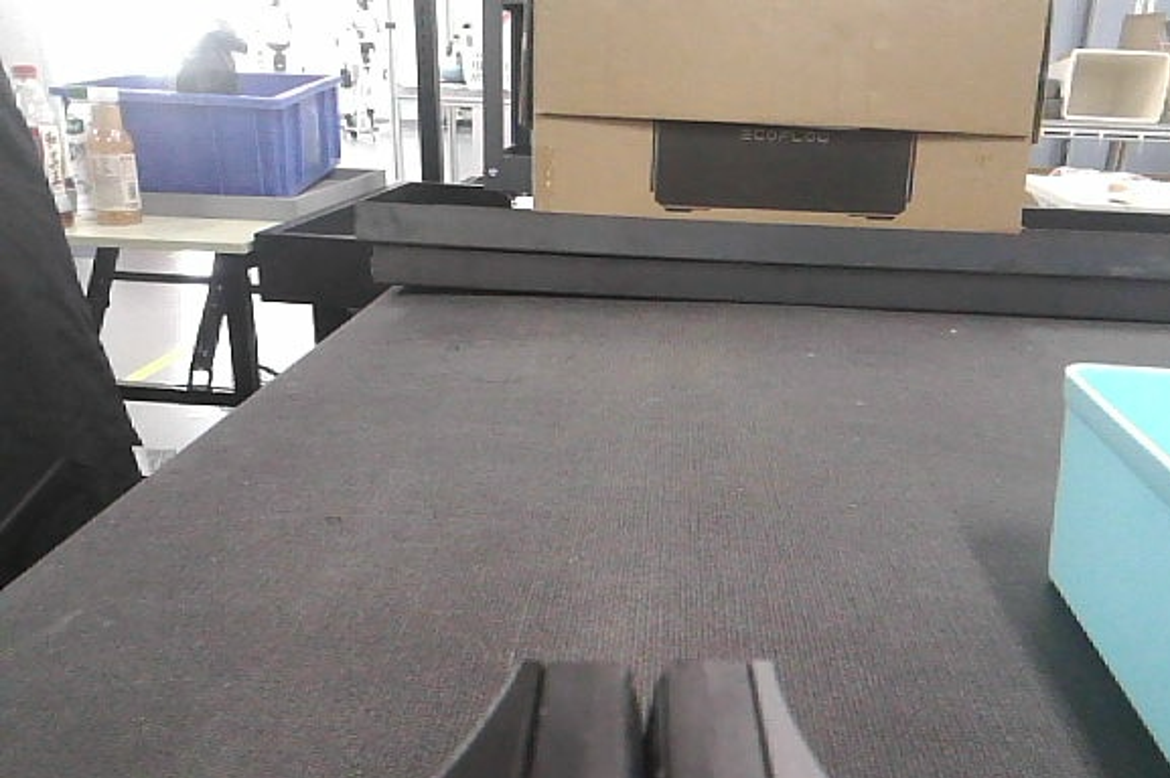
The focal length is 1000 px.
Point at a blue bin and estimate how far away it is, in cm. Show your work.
Pixel: (268, 140)
Edge pixels: (211, 96), (211, 193)
Apparent size = 193 − 96 = 97 px
Actual size ≈ 13.9 cm
Depth = focal length × actual size ÷ apparent size = 1000 × 13.9 ÷ 97 = 143.3 cm
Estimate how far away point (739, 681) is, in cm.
10.1
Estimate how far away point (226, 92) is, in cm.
153.3
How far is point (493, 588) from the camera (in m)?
0.45
